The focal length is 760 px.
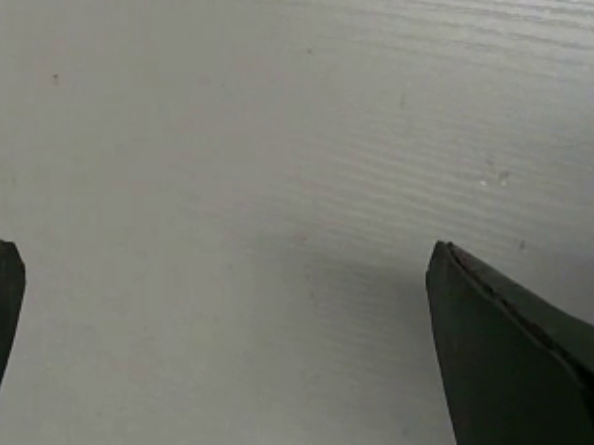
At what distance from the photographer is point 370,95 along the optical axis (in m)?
0.26

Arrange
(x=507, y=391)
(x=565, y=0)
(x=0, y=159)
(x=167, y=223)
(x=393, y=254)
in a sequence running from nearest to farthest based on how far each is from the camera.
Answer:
(x=507, y=391), (x=565, y=0), (x=393, y=254), (x=167, y=223), (x=0, y=159)

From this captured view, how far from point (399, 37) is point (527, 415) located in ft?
0.57

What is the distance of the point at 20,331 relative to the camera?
0.35m

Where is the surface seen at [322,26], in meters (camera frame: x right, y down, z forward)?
(0.009, -0.069, 0.262)

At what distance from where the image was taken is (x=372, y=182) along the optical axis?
26.5 cm

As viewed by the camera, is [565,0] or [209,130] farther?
[209,130]

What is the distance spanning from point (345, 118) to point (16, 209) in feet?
0.54

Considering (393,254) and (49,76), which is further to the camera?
(49,76)

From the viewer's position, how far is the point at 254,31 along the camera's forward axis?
27.2 cm

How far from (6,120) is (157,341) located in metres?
0.12

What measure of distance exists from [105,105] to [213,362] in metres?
0.11

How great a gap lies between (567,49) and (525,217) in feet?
0.18

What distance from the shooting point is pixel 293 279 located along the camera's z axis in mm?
284

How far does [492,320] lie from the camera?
115mm

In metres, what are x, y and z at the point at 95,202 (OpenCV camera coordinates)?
(-0.085, -0.009, 0.316)

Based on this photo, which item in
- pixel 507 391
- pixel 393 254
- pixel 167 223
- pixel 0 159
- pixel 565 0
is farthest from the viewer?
pixel 0 159

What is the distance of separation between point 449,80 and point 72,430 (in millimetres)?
229

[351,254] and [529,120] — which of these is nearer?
[529,120]

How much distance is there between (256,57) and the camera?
0.898 feet

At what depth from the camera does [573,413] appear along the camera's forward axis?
8.7cm

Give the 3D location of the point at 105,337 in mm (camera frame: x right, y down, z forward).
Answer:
(-83, 50, 327)

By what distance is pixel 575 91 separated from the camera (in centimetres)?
23.3
